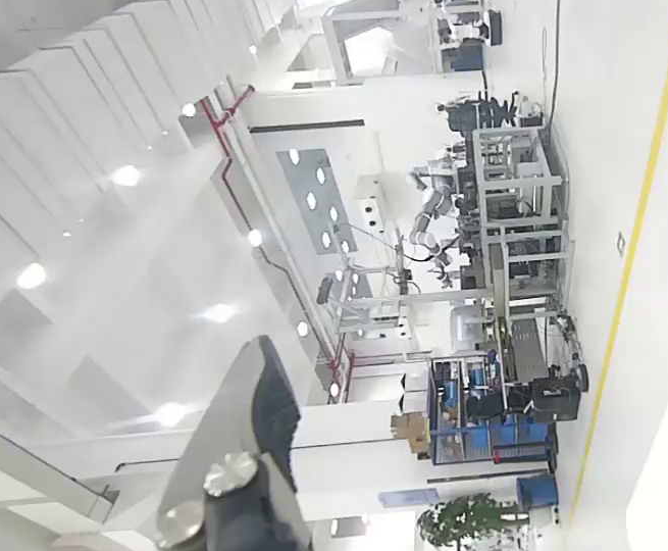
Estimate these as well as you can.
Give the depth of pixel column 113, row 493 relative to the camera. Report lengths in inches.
200.2 in.
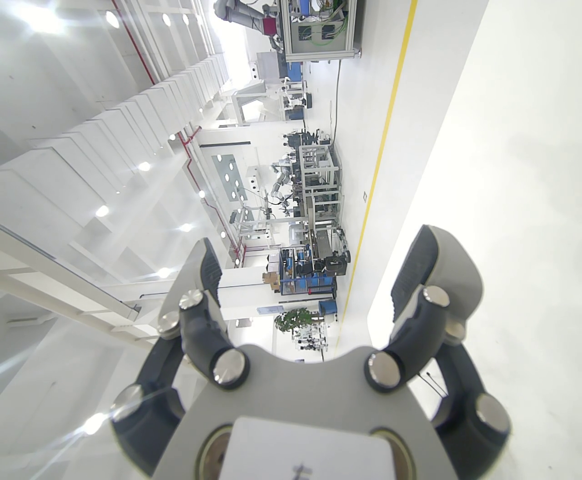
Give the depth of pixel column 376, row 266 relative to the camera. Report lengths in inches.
101.4 in.
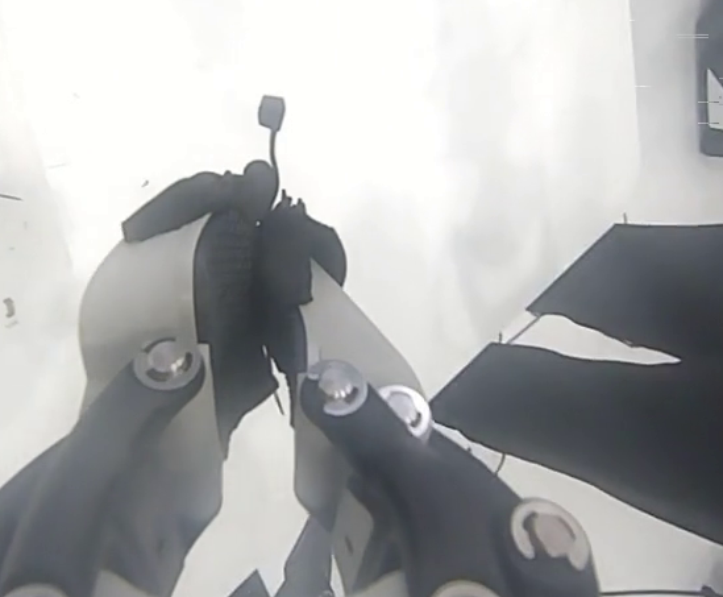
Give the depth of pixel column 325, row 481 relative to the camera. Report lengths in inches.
3.6 in.
